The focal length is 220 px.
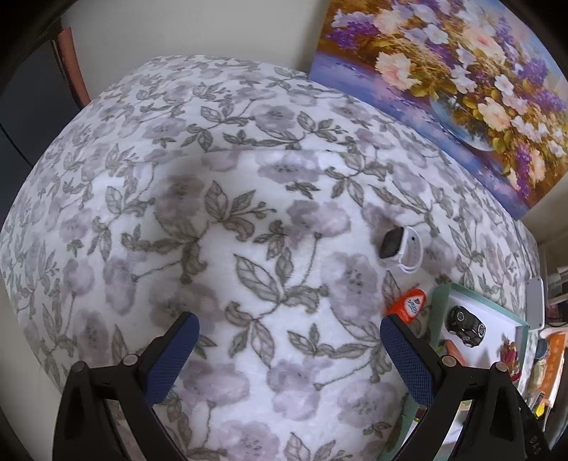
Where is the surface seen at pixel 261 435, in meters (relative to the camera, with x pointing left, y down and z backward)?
(0.025, 0.176, -0.150)

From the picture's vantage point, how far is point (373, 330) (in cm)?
19.8

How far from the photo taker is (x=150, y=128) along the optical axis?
0.825ft

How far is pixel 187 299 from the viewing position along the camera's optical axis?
186 millimetres

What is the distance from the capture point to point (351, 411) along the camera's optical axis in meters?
0.167

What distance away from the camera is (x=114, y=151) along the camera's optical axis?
23.1 cm

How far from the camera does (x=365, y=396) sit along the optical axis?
0.174m

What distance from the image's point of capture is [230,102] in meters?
0.285

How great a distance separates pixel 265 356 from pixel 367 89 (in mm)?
448

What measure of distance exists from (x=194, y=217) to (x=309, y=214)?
0.399 ft

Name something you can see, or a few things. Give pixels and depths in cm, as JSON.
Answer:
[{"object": "tray", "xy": [440, 294], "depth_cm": 20.2}, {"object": "black toy car", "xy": [465, 325], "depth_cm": 18.6}, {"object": "smartwatch", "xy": [401, 248], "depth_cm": 19.7}, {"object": "red carton", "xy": [408, 305], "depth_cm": 19.1}]

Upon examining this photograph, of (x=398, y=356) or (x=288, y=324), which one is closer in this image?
(x=398, y=356)

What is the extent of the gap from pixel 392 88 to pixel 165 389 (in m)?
0.475

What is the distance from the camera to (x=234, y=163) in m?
0.234

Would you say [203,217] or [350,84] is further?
[350,84]

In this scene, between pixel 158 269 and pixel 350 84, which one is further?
pixel 350 84

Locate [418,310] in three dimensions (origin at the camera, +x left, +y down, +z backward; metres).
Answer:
(-0.137, 0.063, -0.192)

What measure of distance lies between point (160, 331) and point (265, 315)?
103 millimetres
